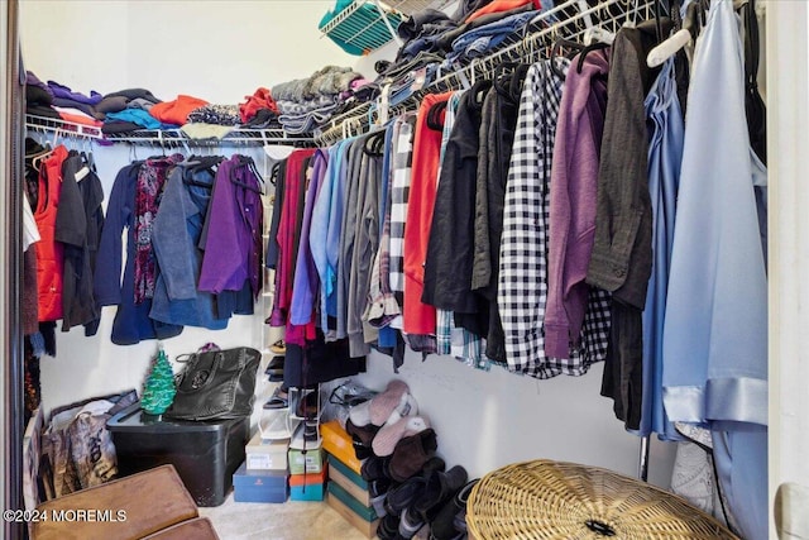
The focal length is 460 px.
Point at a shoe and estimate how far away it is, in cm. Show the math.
Location: (439, 491)
Edges: (419, 515), (462, 467)
Size in pixels = √((462 − 419)² + (515 − 467)²) = 64 px
True size ≈ 19.7 cm
Depth = focal length × true size ÷ size in pixels = 460 × 19.7 ÷ 64 = 141.6 cm
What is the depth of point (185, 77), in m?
2.047
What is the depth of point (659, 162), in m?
0.760
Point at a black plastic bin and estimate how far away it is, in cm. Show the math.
Location: (182, 449)
Edges: (108, 428), (240, 463)
Size in pixels = √((240 − 108)² + (463 − 428)²) = 137 px
True size ≈ 50.1 cm
Depth = focal length × true size ÷ size in pixels = 460 × 50.1 ÷ 137 = 168.2 cm
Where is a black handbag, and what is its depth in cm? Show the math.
Location: (216, 385)
Edges: (163, 415), (261, 359)
Size in pixels = √((261 − 163)² + (415 − 359)²) = 113 px
True size ≈ 45.4 cm
Depth = focal length × true size ÷ size in pixels = 460 × 45.4 ÷ 113 = 184.8 cm
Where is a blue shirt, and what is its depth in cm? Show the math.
Location: (663, 240)
Edges: (647, 434), (670, 58)
Size in pixels = √((670 − 647)² + (434 − 58)²) = 377 px
True size ≈ 61.4 cm
Depth = focal length × true size ÷ size in pixels = 460 × 61.4 ÷ 377 = 74.9 cm
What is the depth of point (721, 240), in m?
0.668
